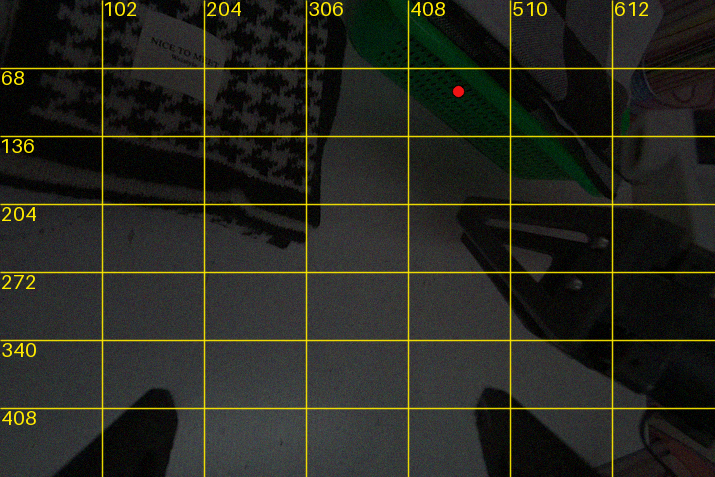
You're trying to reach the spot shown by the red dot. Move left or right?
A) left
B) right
B
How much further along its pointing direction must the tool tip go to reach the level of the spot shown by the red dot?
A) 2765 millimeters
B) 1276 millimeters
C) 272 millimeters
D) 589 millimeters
C
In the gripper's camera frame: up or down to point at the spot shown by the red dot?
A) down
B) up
B
